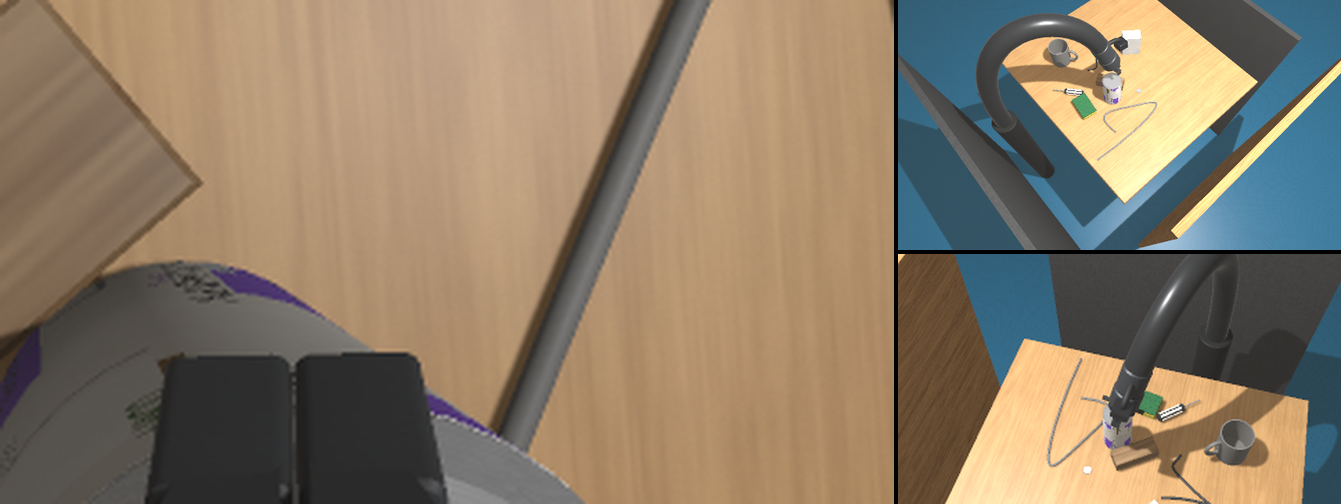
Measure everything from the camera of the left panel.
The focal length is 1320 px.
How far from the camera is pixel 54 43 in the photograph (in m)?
0.187

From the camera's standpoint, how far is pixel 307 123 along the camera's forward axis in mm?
231

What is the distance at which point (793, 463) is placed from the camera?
0.267m

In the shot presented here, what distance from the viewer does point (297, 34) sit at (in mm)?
229

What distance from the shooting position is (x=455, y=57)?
0.781 ft

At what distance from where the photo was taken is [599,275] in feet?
0.823

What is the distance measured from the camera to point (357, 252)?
23.6cm
